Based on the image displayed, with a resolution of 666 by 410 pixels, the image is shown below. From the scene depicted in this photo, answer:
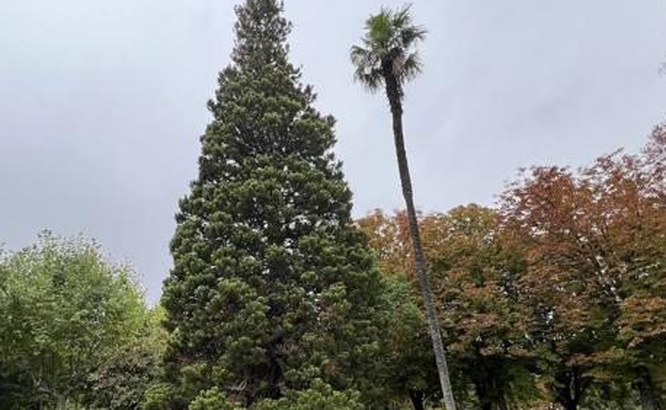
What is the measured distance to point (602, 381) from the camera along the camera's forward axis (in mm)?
25655

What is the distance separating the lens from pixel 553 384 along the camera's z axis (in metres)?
26.2

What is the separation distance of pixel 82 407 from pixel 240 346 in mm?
22279

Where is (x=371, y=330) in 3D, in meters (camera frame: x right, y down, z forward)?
(1.40, 4.64, 20.05)

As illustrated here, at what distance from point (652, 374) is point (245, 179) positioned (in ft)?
56.6

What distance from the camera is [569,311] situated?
21.4 m

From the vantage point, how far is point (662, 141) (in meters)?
20.8

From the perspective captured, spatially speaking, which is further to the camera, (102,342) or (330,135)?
(102,342)

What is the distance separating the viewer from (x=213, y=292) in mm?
18623

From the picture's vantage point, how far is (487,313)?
23.8m

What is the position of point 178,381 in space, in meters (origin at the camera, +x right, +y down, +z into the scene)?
(-5.77, 6.58, 19.61)

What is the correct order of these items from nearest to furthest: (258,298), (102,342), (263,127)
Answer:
(258,298)
(263,127)
(102,342)

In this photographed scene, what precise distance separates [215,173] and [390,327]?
32.1 feet

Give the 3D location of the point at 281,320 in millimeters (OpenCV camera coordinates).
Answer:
(-1811, 4023, 18694)

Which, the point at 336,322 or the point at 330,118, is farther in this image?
the point at 330,118

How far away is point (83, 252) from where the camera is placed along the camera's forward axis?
2962 cm

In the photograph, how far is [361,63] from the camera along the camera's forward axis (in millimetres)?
14270

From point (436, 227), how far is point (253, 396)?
1357 cm

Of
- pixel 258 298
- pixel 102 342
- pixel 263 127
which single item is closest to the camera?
pixel 258 298

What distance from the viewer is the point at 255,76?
23.2 meters

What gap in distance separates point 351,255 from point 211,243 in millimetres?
5268

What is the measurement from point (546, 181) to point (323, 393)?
1297 cm

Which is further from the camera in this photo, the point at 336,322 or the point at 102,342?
the point at 102,342
